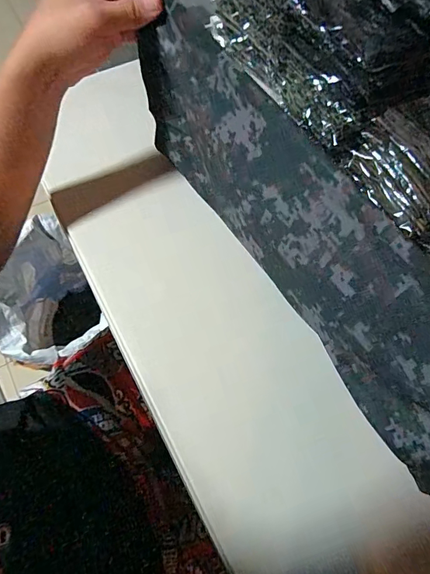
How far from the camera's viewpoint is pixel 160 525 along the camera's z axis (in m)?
0.462

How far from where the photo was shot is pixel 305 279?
0.325 m

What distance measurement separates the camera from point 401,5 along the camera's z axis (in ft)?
1.354

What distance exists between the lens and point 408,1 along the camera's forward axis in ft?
1.334

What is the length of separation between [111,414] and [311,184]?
41.8 centimetres

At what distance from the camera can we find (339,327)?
30.9cm

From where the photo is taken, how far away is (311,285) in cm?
32.0

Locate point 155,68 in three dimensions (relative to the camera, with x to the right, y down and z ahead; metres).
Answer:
(-0.053, -0.209, 0.377)

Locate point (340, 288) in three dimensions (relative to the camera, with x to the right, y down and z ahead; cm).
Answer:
(10.3, 0.2, 28.8)

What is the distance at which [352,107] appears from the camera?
1.320ft

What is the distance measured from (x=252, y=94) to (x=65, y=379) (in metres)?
0.456

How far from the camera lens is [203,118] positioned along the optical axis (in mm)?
344

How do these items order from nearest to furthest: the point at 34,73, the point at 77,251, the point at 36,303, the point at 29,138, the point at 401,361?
the point at 401,361, the point at 34,73, the point at 29,138, the point at 77,251, the point at 36,303

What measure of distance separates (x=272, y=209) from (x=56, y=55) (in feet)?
0.741

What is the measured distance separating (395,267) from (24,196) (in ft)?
1.260

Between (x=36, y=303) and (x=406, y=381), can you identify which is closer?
(x=406, y=381)

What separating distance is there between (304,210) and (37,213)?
650 millimetres

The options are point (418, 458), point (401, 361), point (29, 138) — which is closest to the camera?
point (401, 361)

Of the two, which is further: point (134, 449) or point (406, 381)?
point (134, 449)

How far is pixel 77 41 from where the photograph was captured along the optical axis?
0.342 meters

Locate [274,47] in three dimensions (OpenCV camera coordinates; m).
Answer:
(0.079, -0.297, 0.469)

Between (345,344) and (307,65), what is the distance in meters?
0.325

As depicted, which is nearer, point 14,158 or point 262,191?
point 262,191
